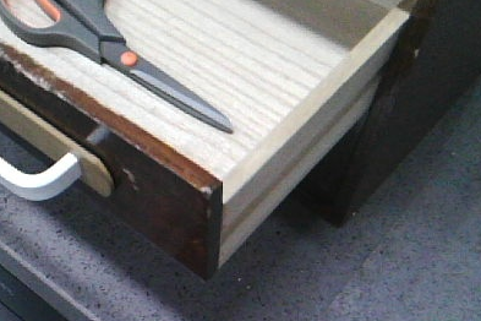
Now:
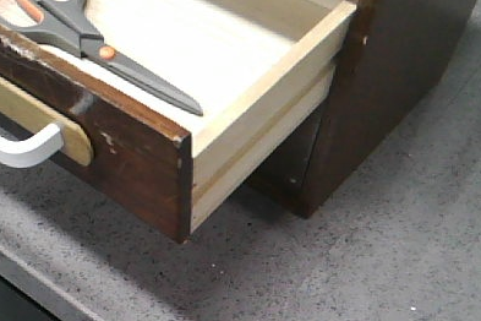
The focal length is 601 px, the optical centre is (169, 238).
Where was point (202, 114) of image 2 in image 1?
[232, 132]
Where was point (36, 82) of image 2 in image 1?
[51, 109]
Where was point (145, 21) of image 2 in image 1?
[169, 17]
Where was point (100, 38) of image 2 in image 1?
[122, 41]
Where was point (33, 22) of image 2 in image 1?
[50, 21]
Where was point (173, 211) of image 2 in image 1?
[200, 252]
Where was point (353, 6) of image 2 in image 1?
[405, 15]
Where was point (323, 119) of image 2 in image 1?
[363, 130]
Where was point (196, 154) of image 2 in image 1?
[226, 200]
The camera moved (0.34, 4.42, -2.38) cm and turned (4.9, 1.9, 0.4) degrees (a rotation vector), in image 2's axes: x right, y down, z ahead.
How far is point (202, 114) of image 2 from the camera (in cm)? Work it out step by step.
In image 1: (232, 132)
Lens distortion: small
With the camera's turn undone = (232, 132) rotated by (-4.9, -1.9, -0.4) degrees = (211, 184)
Parallax in y = 184 - 114 = 70 px
Pixels from centre = 184 - 238 = -54 px
Depth = (focal length · move down - pixels from centre · move ahead) / parallax = (601 · 4.42 - (-54) · (-2.38)) / 70 = (2656.42 - 128.52) / 70 = 2527.9 / 70 = 36.1 cm
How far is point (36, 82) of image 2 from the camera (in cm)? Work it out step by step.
In image 1: (51, 109)
Lens distortion: small
With the camera's turn undone = (51, 109) rotated by (-4.9, -1.9, -0.4) degrees = (31, 162)
Parallax in y = 162 - 82 = 80 px
Pixels from centre = 162 - 238 = -76 px
Depth = (focal length · move down - pixels from centre · move ahead) / parallax = (601 · 4.42 - (-76) · (-2.38)) / 80 = (2656.42 - 180.88) / 80 = 2475.54 / 80 = 30.9 cm
